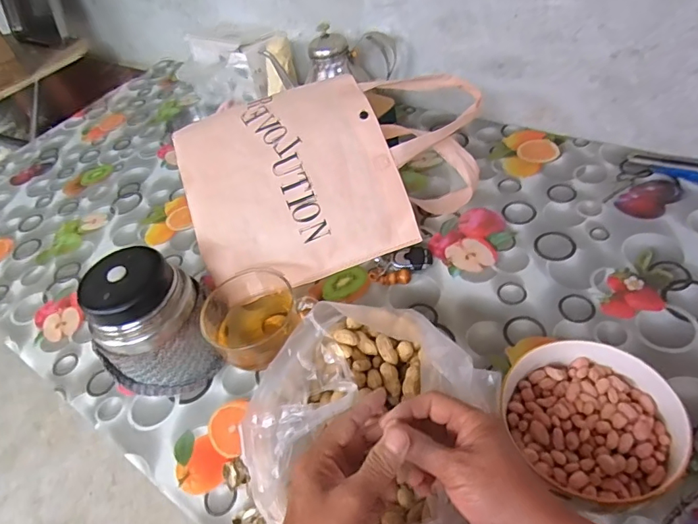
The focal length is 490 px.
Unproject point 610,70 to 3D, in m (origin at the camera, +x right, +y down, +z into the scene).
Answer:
(0.334, -0.244, 0.619)

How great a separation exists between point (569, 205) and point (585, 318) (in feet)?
0.58

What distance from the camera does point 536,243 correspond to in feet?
1.96

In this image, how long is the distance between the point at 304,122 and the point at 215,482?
0.42 m

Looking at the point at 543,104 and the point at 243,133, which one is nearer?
the point at 243,133

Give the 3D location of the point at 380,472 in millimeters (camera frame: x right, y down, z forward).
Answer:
(21, 139, 321)

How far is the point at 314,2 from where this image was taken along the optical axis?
0.83 m

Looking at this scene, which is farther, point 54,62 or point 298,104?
point 54,62

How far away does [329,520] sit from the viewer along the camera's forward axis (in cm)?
29.7

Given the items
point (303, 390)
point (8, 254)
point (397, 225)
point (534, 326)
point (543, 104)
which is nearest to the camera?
point (303, 390)

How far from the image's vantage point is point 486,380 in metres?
0.41

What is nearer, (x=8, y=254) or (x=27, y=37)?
(x=8, y=254)

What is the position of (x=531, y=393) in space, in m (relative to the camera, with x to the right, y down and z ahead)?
(0.162, 0.116, 0.430)

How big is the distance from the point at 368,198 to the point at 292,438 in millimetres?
294

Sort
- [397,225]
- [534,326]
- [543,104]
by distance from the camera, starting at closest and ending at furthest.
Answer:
[534,326] < [397,225] < [543,104]

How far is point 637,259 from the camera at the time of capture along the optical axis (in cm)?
55.2

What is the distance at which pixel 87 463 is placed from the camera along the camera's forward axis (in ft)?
3.02

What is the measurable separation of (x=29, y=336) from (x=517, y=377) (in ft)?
2.04

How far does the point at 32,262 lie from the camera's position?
757mm

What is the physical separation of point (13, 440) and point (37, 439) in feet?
0.16

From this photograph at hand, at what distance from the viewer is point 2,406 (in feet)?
3.50

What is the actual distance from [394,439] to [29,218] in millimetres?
798

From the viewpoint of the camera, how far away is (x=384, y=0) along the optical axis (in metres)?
0.74
